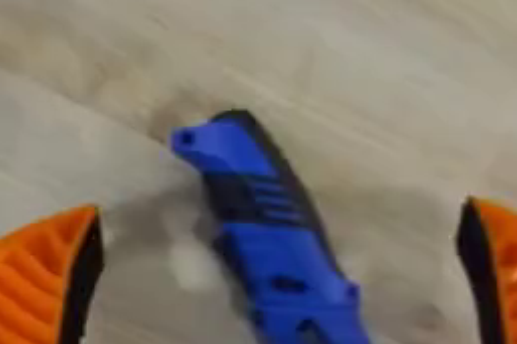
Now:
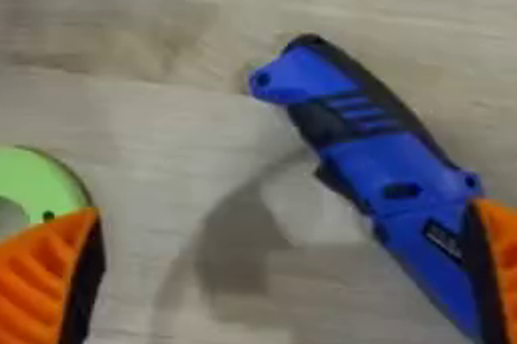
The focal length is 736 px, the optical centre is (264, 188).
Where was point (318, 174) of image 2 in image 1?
[215, 244]
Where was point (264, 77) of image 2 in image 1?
[189, 137]
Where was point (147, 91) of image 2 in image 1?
[63, 107]
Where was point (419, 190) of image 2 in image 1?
[306, 288]
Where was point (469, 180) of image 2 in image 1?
[351, 290]
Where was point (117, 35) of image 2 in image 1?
[50, 40]
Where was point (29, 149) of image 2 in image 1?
out of view
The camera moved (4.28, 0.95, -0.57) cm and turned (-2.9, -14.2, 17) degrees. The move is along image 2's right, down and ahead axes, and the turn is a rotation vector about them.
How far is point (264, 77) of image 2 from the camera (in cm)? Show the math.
Same point in image 1: (189, 137)
Lens distortion: small
Without the rotation = (189, 137) rotated by (2.9, 14.2, -17) degrees = (352, 97)
Disparity in x = 352 - 264 = 88 px
Pixels from centre = 352 - 264 = 88 px
Depth = (focal length * move right - pixels from centre * move ahead) / disparity = (736 * 4.28 - 88 * (-0.57)) / 88 = (3150.08 - (-50.16)) / 88 = 3200.24 / 88 = 36.4 cm
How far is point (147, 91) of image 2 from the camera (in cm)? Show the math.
Same point in image 1: (63, 107)
Lens distortion: small
Without the rotation = (63, 107) rotated by (2.9, 14.2, -17) degrees = (228, 107)
Disparity in x = 228 - 147 = 81 px
Pixels from centre = 228 - 264 = -36 px
Depth = (focal length * move right - pixels from centre * move ahead) / disparity = (736 * 4.28 - (-36) * (-0.57)) / 81 = (3150.08 - 20.52) / 81 = 3129.56 / 81 = 38.6 cm
